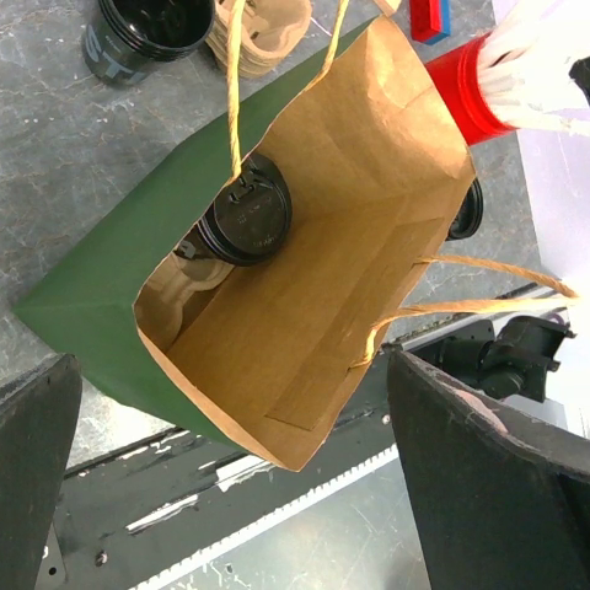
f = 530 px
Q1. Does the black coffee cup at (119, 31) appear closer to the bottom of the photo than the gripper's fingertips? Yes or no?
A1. no

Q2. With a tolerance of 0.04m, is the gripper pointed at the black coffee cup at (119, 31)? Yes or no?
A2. no

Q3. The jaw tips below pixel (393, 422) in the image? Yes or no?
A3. no

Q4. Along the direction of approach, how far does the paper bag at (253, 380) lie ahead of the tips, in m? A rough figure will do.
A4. 0.09m

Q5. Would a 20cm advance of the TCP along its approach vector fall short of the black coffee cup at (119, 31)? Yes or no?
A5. yes

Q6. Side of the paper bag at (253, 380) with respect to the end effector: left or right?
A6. right

